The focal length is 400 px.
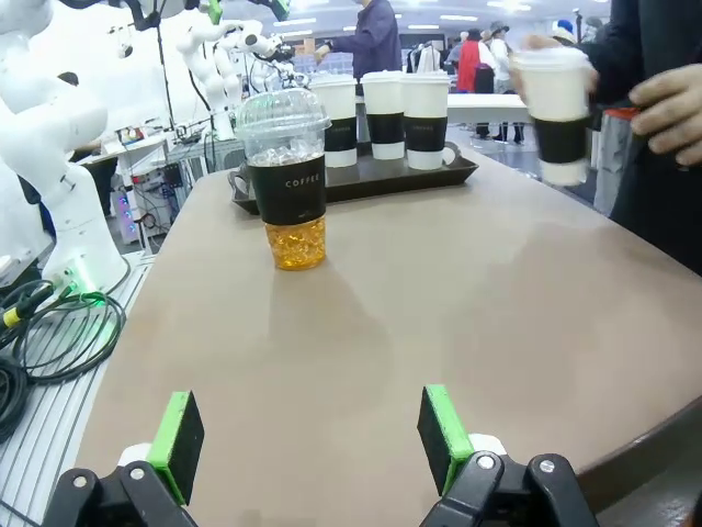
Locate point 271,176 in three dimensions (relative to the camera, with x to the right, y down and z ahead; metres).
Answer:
(-0.073, -0.089, 0.349)

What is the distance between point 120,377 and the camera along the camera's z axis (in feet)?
0.912

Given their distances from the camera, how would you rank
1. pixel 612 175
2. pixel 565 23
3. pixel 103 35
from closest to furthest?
pixel 103 35 → pixel 612 175 → pixel 565 23

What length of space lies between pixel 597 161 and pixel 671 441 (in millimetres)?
3128

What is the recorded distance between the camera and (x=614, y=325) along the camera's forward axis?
27.6 centimetres

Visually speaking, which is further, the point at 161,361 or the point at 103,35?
the point at 103,35

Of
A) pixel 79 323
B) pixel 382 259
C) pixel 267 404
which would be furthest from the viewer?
pixel 79 323

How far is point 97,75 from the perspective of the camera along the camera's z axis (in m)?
1.957

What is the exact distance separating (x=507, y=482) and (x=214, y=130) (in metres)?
2.527

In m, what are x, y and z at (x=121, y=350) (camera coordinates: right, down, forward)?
(-0.205, 0.068, 0.309)

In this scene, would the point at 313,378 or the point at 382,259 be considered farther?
the point at 382,259

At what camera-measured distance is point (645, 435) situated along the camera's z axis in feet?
0.502

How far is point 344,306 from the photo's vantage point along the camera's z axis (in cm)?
34.1

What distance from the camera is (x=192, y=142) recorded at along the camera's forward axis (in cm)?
229.4

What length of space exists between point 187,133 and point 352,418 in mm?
2600

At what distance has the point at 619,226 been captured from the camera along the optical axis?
43.5 cm

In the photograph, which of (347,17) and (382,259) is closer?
(382,259)

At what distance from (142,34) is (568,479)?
285.0 cm

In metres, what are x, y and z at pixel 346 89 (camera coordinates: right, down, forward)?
(-0.010, -0.330, 0.661)

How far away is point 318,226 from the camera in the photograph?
0.395m

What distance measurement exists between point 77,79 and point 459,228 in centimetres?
271.4

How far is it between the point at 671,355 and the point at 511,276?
169 mm

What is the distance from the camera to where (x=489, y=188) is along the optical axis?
0.586m
